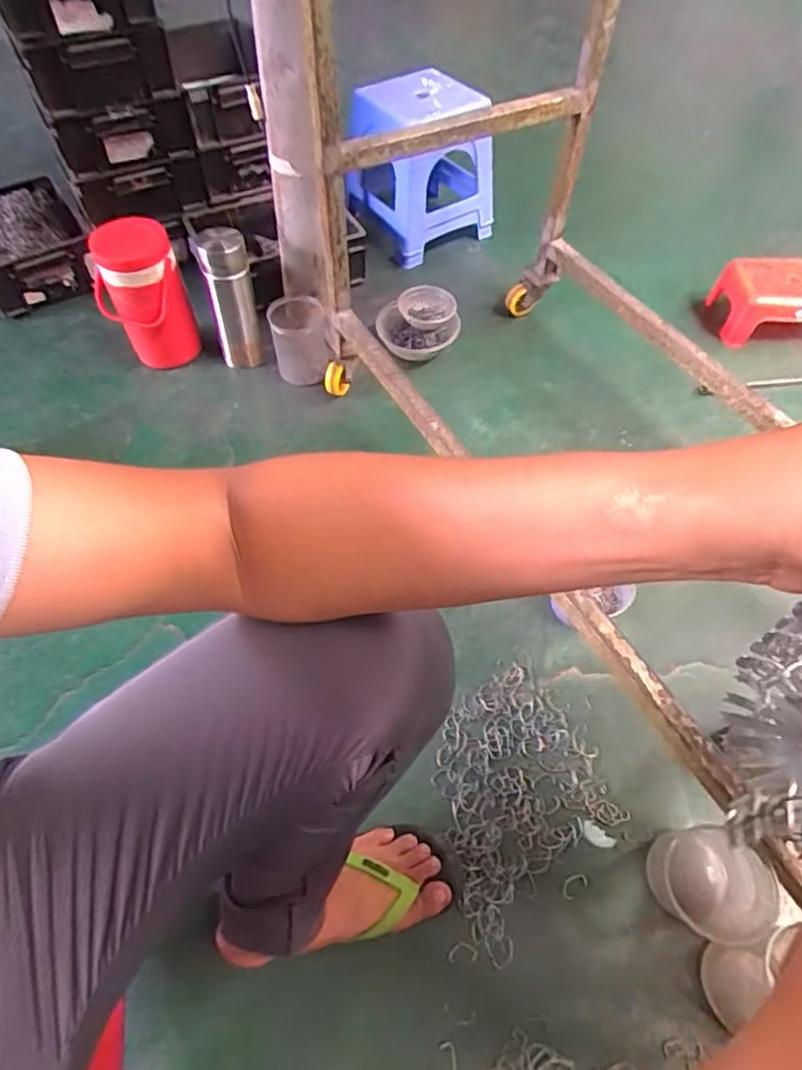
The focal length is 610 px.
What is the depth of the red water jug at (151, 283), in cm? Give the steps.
Opposite edges: (116, 219), (164, 369)
True size ≈ 28.8 cm
Apparent size = √((164 − 116)² + (369 − 219)²) = 157 px
Depth = focal length × true size ÷ apparent size = 610 × 28.8 ÷ 157 = 111.9 cm
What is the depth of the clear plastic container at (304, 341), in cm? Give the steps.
Opposite edges: (292, 297), (312, 386)
True size ≈ 17.5 cm
Apparent size = √((312 − 292)² + (386 − 297)²) = 91 px
Depth = focal length × true size ÷ apparent size = 610 × 17.5 ÷ 91 = 117.3 cm
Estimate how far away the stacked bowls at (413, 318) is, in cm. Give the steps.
Opposite edges: (375, 323), (461, 323)
True size ≈ 17.8 cm
Apparent size = 461 − 375 = 86 px
Depth = focal length × true size ÷ apparent size = 610 × 17.8 ÷ 86 = 126.3 cm
